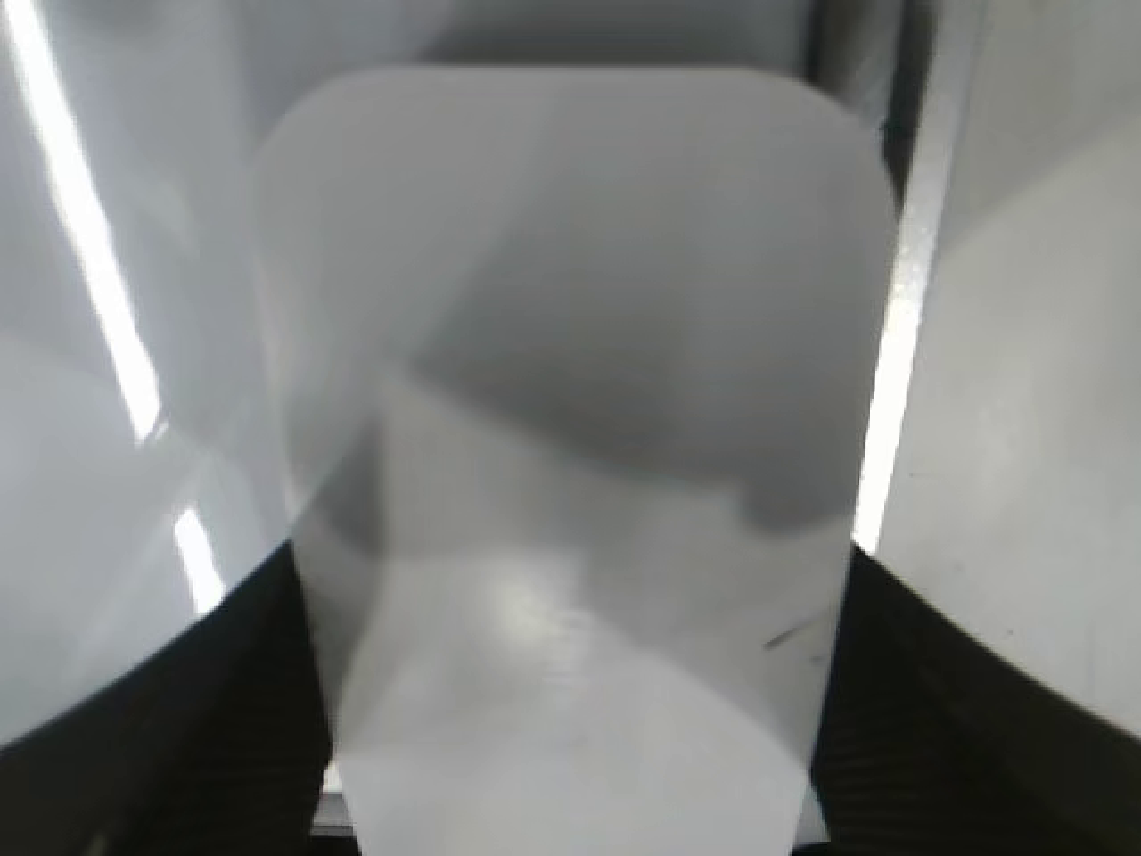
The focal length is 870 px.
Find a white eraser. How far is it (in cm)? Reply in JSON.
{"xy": [571, 355], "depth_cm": 8.9}
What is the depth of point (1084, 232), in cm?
12.3
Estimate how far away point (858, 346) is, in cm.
8.8
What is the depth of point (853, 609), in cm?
9.8
